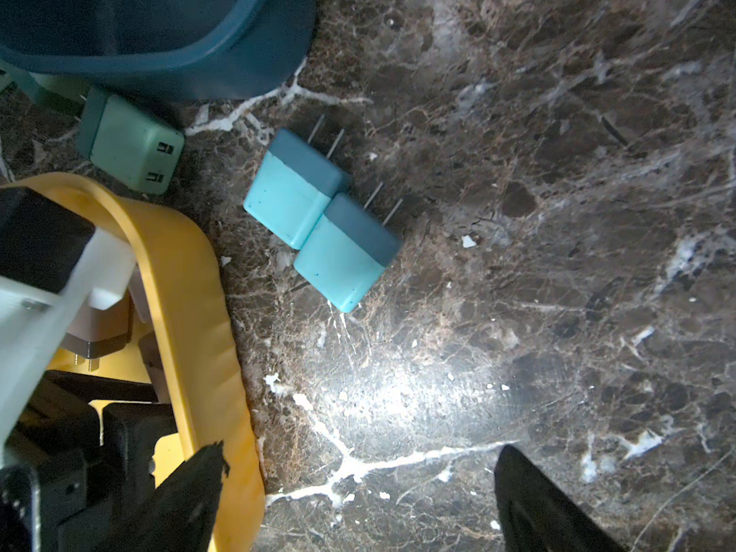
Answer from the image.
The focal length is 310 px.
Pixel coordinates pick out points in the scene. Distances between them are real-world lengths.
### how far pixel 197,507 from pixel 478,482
166mm

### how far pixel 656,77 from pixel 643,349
121mm

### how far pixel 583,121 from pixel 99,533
271mm

